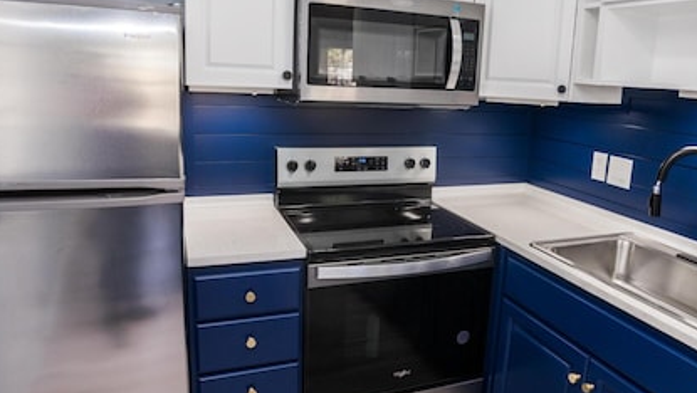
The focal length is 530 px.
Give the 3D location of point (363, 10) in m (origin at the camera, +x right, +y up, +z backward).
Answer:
(0.06, 0.68, -1.92)

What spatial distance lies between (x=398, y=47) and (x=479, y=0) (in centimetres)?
46

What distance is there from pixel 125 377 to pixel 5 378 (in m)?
0.29

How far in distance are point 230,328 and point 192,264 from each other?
27cm

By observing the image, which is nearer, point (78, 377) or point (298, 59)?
point (78, 377)

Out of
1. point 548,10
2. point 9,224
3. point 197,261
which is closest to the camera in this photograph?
point 9,224

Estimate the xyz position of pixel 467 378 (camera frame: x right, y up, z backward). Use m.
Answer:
(0.50, -0.75, -2.19)

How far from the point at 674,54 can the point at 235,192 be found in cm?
185

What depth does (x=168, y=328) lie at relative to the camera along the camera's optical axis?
1.66m

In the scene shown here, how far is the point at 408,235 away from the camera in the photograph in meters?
2.10

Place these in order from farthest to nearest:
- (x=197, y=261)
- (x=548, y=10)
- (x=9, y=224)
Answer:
(x=548, y=10) → (x=197, y=261) → (x=9, y=224)

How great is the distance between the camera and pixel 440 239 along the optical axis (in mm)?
2016

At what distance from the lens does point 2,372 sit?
1.55 metres

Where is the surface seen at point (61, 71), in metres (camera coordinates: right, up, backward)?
(-0.73, 0.32, -1.42)

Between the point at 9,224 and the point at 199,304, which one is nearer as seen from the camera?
the point at 9,224

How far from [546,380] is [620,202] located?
0.87 metres

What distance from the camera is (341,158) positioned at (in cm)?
239

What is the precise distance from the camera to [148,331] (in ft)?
5.40

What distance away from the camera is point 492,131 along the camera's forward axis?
264 centimetres

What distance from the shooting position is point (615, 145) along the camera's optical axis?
2.22m

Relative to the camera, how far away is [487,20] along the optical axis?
7.12 ft

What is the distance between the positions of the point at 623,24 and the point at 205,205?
183 centimetres
